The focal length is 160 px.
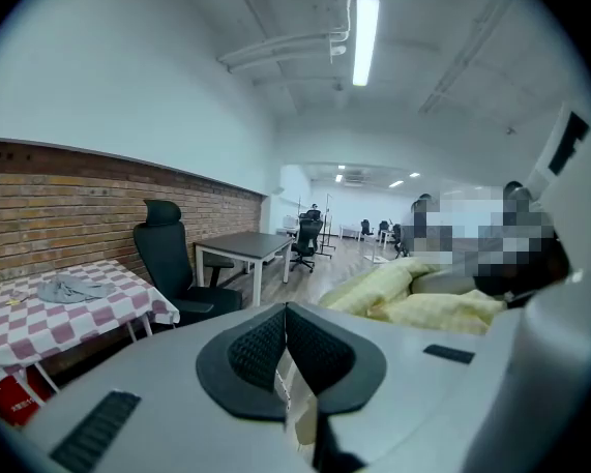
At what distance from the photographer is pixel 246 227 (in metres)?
2.468

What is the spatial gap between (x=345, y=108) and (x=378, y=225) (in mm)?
4439

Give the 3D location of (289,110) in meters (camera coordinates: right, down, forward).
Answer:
(-0.078, -2.349, 2.403)

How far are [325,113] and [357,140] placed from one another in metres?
0.803

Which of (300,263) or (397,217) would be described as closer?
(300,263)

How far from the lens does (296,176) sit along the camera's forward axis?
15.355ft

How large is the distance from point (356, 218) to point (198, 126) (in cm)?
574.4

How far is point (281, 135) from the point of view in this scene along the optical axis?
8.856 feet

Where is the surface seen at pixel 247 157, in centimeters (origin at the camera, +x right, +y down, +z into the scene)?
(-65.1, -109.6, 195.2)

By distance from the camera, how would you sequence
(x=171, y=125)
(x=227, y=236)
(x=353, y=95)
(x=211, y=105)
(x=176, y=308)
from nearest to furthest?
(x=176, y=308) → (x=171, y=125) → (x=211, y=105) → (x=227, y=236) → (x=353, y=95)

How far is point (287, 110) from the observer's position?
240.3 cm

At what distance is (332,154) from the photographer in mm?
2578

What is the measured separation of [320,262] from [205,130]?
326.2 cm

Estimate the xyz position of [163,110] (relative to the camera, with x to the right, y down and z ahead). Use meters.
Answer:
(-0.920, -0.895, 0.675)

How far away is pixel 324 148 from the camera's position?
2583mm

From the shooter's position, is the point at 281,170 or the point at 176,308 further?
the point at 281,170

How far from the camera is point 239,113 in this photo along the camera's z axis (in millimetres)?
1543

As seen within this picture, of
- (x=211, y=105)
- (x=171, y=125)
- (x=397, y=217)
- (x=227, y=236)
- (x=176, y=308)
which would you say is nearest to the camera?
(x=176, y=308)

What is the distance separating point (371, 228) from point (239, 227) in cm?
515.8

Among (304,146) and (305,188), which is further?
(305,188)

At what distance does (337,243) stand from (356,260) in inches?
72.50

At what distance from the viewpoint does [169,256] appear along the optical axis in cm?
83.2

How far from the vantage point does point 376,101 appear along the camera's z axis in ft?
6.954
